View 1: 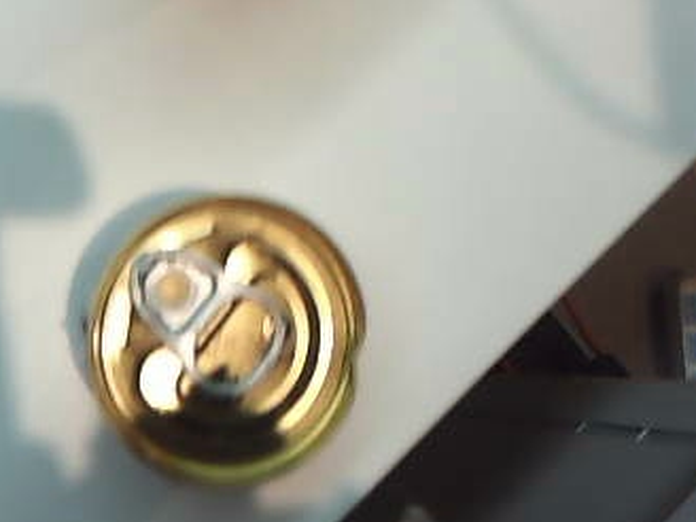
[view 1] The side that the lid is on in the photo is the left.
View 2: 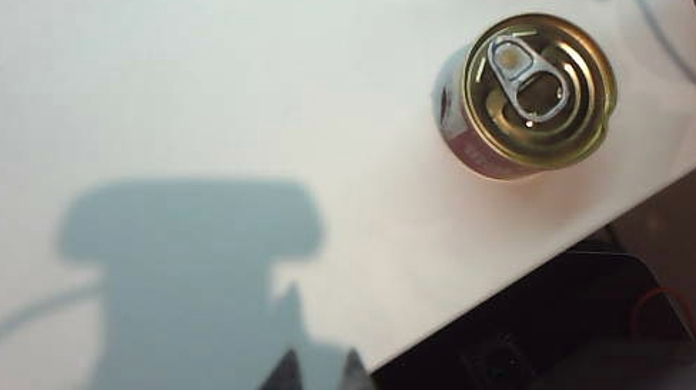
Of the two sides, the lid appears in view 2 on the right.
